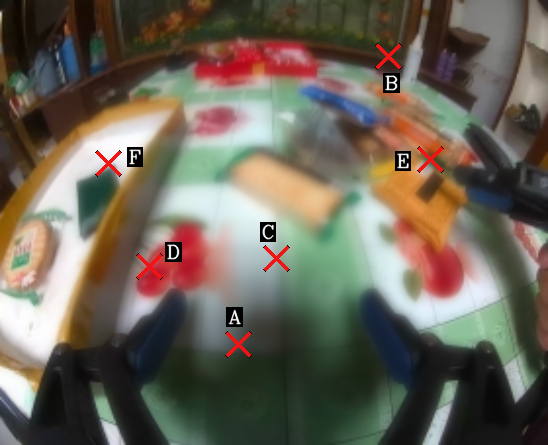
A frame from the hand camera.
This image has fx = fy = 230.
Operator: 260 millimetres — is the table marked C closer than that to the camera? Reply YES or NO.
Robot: YES
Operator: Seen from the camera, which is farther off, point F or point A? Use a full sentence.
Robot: Of point F and point A, the one sitting further away is point F.
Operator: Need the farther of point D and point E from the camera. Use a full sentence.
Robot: Given point D and point E, the farther one from the lens is point E.
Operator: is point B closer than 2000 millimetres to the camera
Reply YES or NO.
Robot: YES
